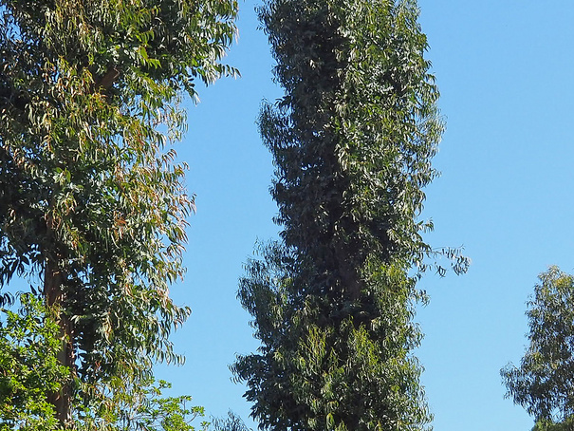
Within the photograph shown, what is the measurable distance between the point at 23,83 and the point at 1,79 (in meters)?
0.98

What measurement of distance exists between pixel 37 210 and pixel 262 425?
9.91 meters

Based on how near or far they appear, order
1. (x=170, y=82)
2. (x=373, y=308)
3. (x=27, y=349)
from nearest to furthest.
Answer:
(x=27, y=349), (x=170, y=82), (x=373, y=308)

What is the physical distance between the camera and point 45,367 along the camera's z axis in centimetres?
2002

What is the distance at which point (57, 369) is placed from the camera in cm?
2022

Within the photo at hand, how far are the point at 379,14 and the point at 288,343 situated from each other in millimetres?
9464

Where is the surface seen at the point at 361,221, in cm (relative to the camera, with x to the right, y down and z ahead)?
(200, 17, 2944)

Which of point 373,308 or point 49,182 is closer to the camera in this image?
point 49,182

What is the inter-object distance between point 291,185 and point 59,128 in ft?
33.3

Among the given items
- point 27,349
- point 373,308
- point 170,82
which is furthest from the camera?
point 373,308

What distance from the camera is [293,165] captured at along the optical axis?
30557 mm

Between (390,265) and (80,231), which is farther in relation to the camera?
(390,265)

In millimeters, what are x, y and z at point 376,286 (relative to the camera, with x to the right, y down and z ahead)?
(2344, 1856, 28660)

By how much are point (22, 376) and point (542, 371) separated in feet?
72.8

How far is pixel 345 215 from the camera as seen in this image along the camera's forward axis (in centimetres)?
2960

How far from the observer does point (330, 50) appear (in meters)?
30.3

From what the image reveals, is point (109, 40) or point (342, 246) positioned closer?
point (109, 40)

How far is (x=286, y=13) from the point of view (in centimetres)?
3090

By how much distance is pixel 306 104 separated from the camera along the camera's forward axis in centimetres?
2995

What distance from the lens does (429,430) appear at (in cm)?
2824

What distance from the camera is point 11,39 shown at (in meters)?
23.4

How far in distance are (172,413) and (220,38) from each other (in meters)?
8.39

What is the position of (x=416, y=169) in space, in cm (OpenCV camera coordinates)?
(363, -128, 3046)
